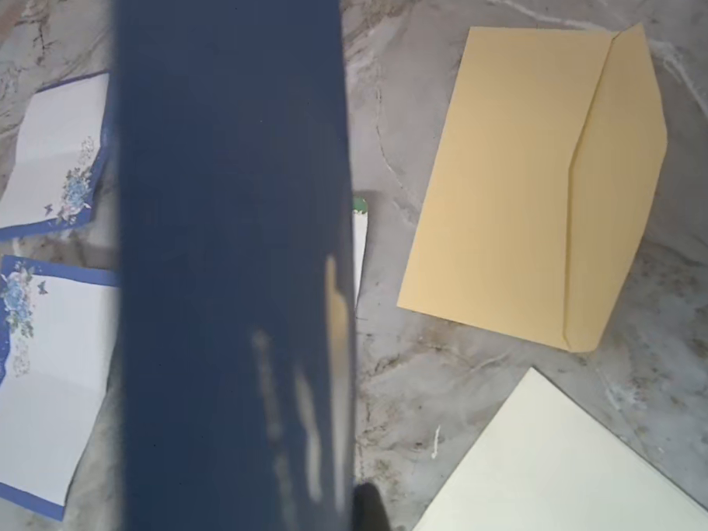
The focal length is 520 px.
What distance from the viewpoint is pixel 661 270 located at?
314 mm

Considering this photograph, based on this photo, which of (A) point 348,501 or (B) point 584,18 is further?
(B) point 584,18

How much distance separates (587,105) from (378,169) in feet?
0.500

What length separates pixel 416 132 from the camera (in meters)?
0.394

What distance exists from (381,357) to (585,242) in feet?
0.479

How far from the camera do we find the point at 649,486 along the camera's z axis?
0.286 metres

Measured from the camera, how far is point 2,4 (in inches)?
26.22

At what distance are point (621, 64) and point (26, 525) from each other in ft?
1.718

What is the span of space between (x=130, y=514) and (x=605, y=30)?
41.4 cm

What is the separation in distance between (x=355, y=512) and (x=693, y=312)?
0.944 feet

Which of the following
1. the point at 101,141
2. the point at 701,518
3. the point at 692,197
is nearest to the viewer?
the point at 701,518

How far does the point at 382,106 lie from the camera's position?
16.11 inches

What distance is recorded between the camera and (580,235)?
33.0 cm

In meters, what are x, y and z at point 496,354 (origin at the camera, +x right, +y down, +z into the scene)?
(0.088, 0.049, 0.329)

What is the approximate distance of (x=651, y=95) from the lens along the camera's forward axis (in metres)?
0.311

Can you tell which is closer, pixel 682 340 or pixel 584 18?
pixel 682 340

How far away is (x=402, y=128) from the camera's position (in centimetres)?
39.8

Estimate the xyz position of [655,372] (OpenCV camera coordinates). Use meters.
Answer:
(0.168, 0.054, 0.300)

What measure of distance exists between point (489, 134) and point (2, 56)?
57.8cm

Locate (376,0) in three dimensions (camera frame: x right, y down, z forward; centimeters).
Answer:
(2.0, -22.0, 44.6)

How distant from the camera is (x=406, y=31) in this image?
426 mm

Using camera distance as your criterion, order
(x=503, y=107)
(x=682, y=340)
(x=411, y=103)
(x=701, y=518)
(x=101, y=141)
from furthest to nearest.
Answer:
(x=101, y=141) → (x=411, y=103) → (x=503, y=107) → (x=682, y=340) → (x=701, y=518)

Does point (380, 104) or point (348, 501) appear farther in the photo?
point (380, 104)
